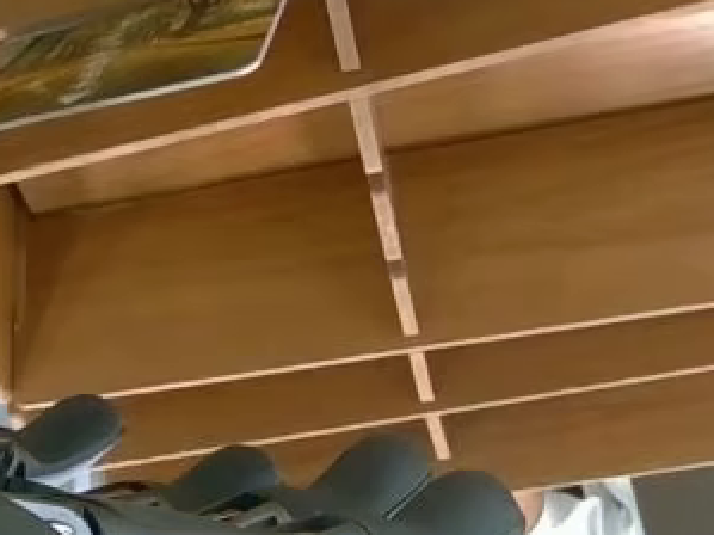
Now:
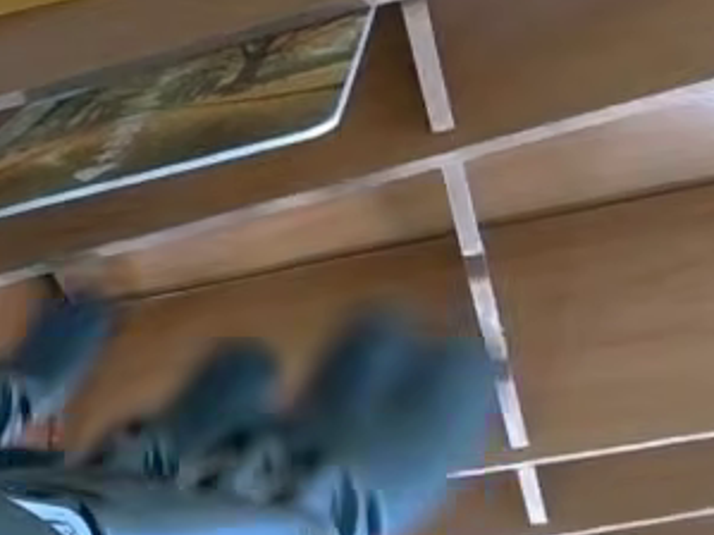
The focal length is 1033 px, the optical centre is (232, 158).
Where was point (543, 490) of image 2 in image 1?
[430, 373]
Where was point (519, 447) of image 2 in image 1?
[411, 335]
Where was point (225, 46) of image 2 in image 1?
out of view
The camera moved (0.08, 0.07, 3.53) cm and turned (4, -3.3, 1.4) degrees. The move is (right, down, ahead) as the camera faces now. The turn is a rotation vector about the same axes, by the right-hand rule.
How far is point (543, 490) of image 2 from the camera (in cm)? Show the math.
In image 1: (430, 373)
Lens distortion: small
Corrected for the turn = (430, 373) rotated by (-4, 3.3, -1.4) degrees = (503, 447)
Disparity in y = 447 - 490 = -43 px
Pixels from centre = 447 - 158 = 289 px
Depth = (focal length * move down - pixels from centre * move ahead) / disparity = (1033 * 0.07 - 289 * 3.53) / (-43) = (72.31 - 1020.17) / (-43) = -947.86 / (-43) = 22.0 cm
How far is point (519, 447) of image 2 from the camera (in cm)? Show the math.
In image 1: (411, 335)
Lens distortion: small
Corrected for the turn = (411, 335) rotated by (-4, 3.3, -1.4) degrees = (481, 408)
Disparity in y = 408 - 447 = -39 px
Pixels from centre = 408 - 158 = 250 px
Depth = (focal length * move down - pixels from centre * move ahead) / disparity = (1033 * 0.07 - 250 * 3.53) / (-39) = (72.31 - 882.5) / (-39) = -810.19 / (-39) = 20.8 cm
